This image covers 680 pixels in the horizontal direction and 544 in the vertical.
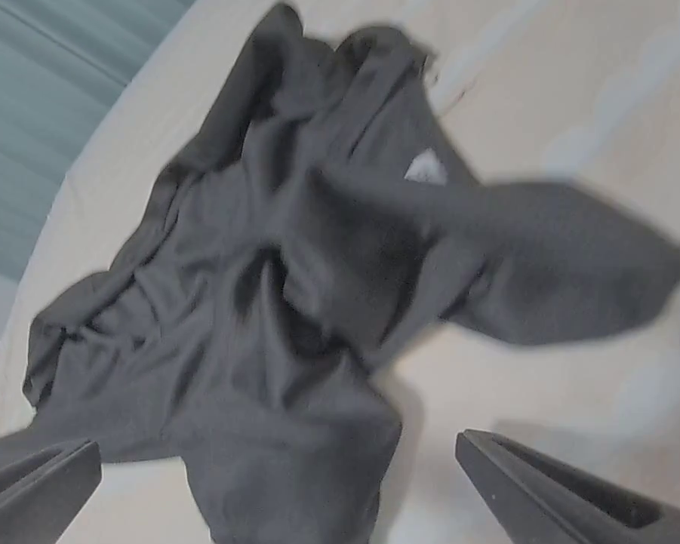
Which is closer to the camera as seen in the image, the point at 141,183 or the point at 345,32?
the point at 345,32

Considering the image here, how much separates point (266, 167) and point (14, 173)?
2.063 m

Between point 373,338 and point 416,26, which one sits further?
point 416,26

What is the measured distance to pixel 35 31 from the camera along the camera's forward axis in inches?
41.89

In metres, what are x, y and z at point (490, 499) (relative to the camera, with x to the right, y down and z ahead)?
(0.035, 0.051, 0.081)

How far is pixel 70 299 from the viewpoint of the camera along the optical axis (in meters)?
0.335

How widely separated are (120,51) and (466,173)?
1.664 meters

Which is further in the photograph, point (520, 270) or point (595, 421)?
point (520, 270)

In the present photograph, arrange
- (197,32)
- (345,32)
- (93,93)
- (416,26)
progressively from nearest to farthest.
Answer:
(416,26), (345,32), (197,32), (93,93)

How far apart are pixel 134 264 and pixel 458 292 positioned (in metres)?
0.278

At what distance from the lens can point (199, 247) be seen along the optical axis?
9.55 inches

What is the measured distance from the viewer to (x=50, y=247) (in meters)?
0.774

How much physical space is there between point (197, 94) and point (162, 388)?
0.372 m

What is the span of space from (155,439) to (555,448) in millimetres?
199

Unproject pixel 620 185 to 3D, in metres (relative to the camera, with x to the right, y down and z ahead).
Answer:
(0.090, -0.025, 0.111)

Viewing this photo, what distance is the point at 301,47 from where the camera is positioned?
0.624ft

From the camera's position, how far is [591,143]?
0.121 metres

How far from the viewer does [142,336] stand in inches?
9.95

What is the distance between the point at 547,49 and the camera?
5.67 inches

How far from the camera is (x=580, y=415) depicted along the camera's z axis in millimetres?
97

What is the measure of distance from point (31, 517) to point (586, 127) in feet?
0.620

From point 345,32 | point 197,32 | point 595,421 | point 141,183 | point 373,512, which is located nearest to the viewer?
point 595,421

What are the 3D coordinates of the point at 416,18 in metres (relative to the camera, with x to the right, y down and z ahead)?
(0.051, -0.149, 0.208)
